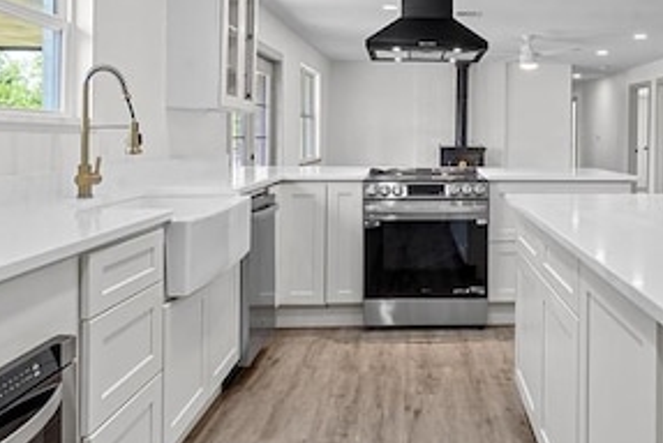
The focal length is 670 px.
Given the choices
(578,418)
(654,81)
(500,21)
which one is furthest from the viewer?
(654,81)

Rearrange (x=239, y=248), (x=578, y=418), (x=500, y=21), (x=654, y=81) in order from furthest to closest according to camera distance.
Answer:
(x=654, y=81) > (x=500, y=21) > (x=239, y=248) > (x=578, y=418)

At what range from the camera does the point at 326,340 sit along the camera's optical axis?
4.11m

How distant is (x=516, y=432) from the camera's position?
263 cm

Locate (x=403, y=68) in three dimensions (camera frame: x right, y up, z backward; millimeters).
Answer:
(1041, 2188, -9329)

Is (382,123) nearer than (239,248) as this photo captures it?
No

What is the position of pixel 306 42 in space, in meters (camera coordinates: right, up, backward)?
(-0.26, 2.07, -7.73)

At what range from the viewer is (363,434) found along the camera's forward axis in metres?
2.73

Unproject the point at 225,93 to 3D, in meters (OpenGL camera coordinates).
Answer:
(-0.55, 0.71, -3.78)

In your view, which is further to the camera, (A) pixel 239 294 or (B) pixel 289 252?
(B) pixel 289 252

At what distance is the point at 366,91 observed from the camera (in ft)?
31.1

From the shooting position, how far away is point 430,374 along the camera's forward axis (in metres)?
3.38

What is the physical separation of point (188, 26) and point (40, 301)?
2.45m

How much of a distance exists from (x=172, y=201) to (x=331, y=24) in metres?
4.24

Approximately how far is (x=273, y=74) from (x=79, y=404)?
16.8ft

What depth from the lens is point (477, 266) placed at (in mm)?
4094

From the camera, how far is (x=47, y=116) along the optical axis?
271 centimetres

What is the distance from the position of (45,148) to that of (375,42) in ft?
6.48

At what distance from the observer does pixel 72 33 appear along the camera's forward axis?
2914 millimetres

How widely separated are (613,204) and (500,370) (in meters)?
1.20

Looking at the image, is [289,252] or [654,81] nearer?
[289,252]

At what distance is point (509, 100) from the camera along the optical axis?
9.37m

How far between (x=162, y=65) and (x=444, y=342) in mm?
2181
